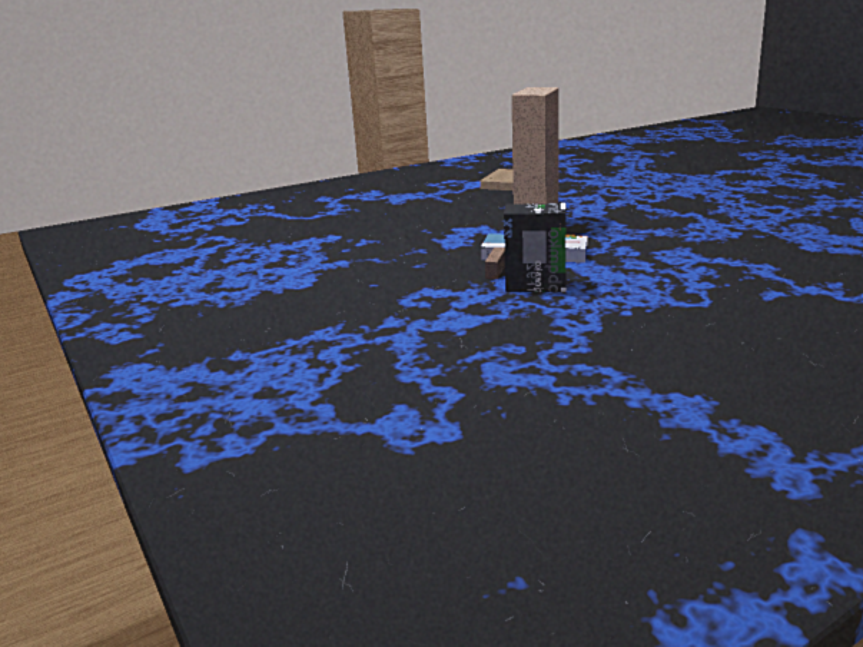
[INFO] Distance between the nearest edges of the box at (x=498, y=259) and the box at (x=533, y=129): 105 millimeters
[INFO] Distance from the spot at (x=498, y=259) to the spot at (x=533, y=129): 191 millimeters
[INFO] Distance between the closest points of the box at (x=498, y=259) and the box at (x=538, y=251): 11 millimeters
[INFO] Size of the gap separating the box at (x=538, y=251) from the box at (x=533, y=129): 150 millimeters
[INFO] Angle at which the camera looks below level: 24°
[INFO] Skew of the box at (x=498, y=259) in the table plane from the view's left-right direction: 74°
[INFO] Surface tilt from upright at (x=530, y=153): 0°
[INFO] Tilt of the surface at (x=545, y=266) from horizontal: 90°
